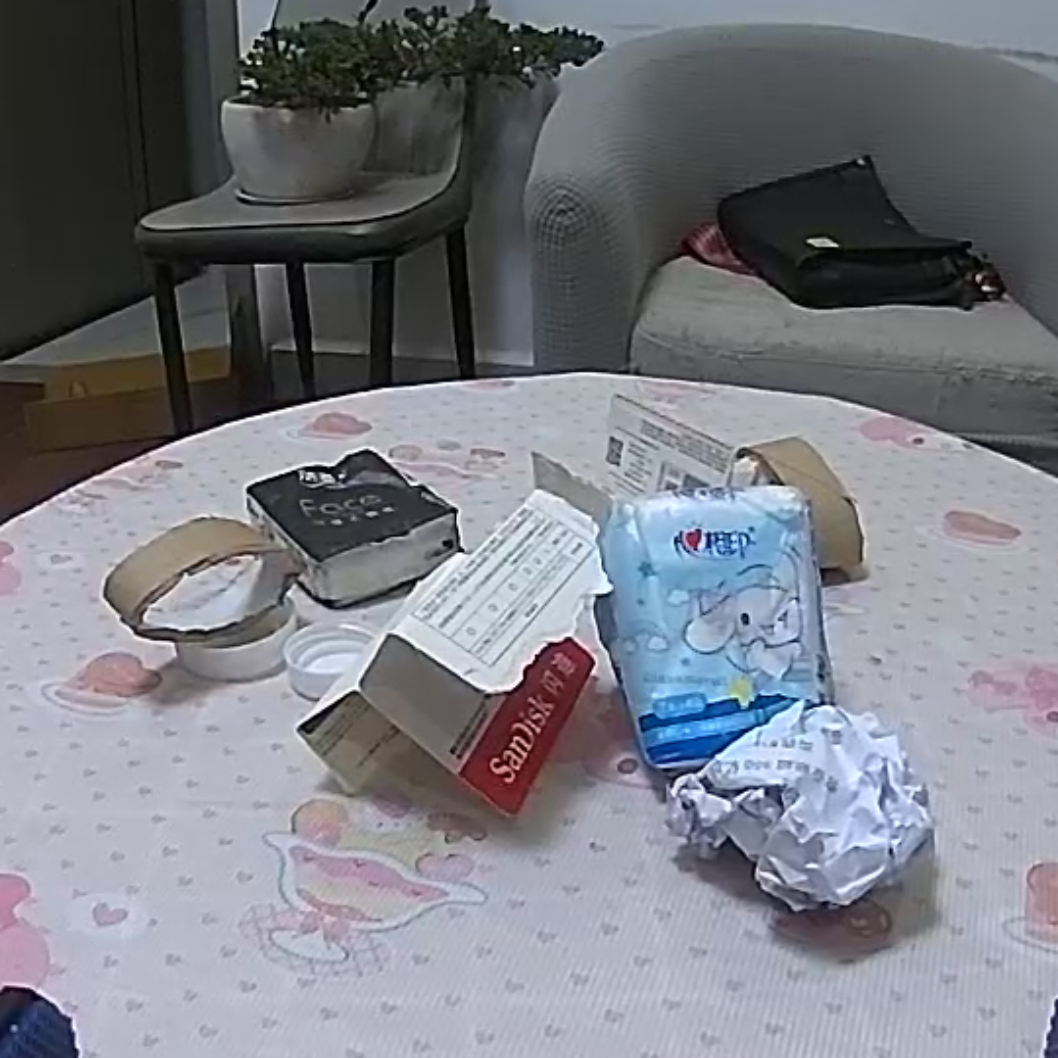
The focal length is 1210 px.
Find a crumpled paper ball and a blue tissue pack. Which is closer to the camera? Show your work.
Crumpled paper ball: at (810, 802), depth ≈ 25.5 cm
Blue tissue pack: at (718, 612), depth ≈ 30.9 cm
Depths: 25.5 < 30.9
Answer: crumpled paper ball
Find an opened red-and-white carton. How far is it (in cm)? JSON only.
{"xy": [463, 690], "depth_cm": 27.4}
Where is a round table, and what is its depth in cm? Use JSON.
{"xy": [365, 1004], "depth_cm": 24.6}
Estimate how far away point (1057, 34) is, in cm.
146.3
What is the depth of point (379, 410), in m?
0.558
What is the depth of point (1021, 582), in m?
0.408
